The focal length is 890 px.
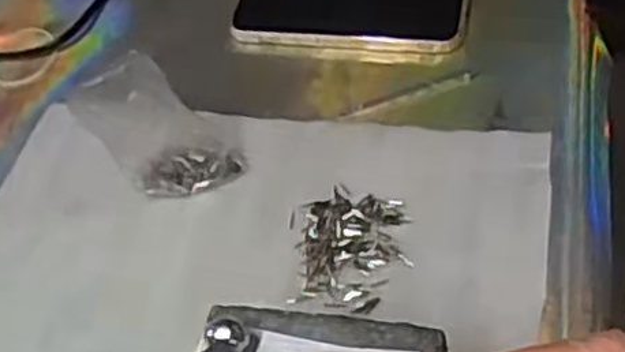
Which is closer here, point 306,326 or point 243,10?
point 306,326

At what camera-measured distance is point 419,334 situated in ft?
1.176

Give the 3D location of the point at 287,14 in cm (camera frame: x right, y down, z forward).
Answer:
(-1.6, -10.1, 56.2)

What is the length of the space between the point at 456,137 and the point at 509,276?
95 mm

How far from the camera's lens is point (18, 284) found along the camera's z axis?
471 mm

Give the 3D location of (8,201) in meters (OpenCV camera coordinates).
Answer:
(-0.167, 0.014, 0.508)

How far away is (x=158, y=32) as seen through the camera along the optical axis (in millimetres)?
589

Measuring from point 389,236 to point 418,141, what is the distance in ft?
0.217

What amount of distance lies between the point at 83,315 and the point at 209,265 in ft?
0.215

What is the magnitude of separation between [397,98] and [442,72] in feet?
0.107

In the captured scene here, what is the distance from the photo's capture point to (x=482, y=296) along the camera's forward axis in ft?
1.416

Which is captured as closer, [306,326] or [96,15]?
[306,326]

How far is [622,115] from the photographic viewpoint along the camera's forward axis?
1.102 m

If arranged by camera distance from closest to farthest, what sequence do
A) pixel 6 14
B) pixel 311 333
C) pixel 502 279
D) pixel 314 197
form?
1. pixel 311 333
2. pixel 502 279
3. pixel 314 197
4. pixel 6 14

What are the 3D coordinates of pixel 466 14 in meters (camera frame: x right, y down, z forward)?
(0.096, -0.101, 0.550)

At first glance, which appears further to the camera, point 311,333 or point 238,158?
point 238,158

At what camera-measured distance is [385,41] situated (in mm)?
543

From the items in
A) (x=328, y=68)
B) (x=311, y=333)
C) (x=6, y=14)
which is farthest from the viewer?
(x=6, y=14)

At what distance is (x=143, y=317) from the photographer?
45.1 centimetres

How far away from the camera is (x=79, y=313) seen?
45.4 cm

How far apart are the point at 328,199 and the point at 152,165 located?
95 millimetres

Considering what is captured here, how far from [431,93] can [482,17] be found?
6.6 cm

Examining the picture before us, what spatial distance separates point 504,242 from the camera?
449mm
